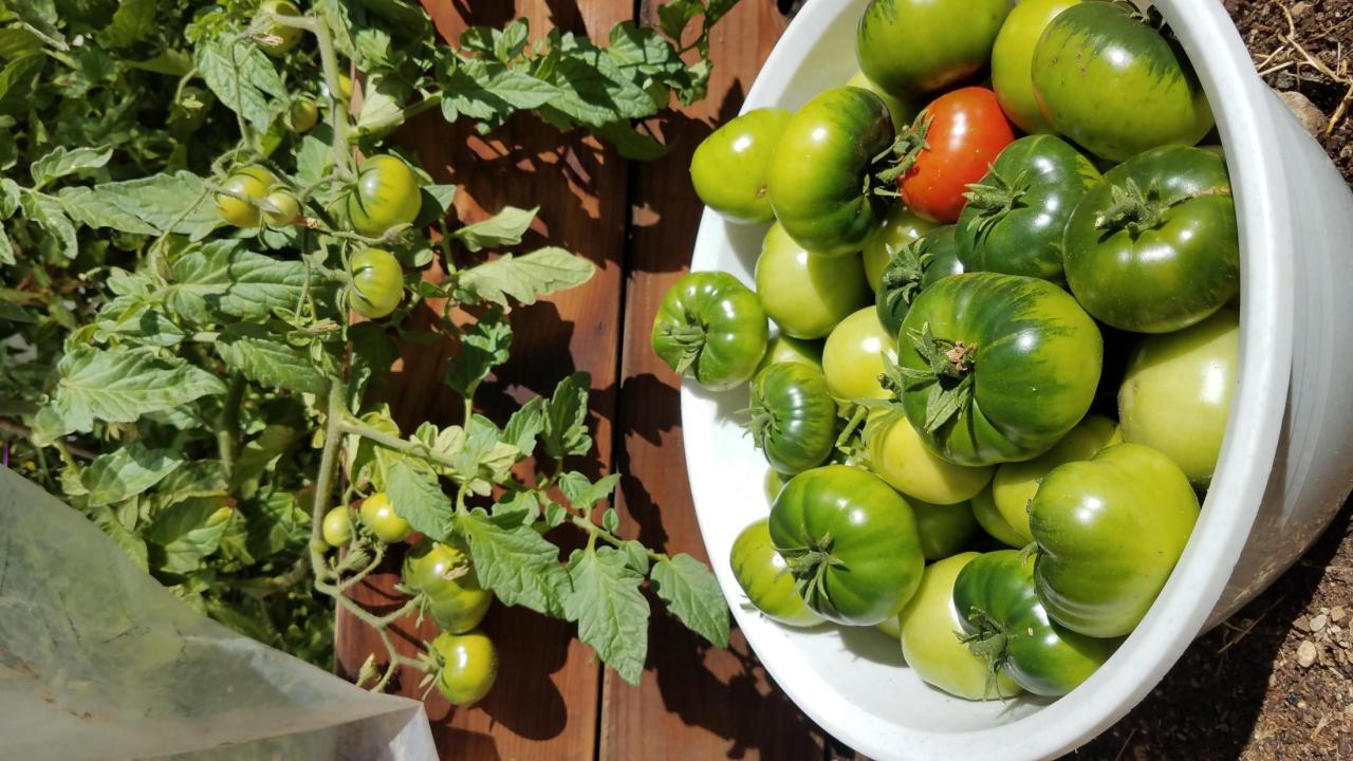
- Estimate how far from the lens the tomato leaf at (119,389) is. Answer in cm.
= 50.5
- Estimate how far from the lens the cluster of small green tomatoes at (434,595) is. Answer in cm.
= 56.5
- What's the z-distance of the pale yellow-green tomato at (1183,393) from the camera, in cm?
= 40.8
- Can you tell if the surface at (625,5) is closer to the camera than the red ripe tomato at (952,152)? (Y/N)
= N
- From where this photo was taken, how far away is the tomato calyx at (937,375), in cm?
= 43.7
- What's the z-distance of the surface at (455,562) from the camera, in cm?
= 55.6
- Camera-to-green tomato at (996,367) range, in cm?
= 42.3
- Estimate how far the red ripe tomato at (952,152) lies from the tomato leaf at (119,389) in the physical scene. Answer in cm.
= 35.8
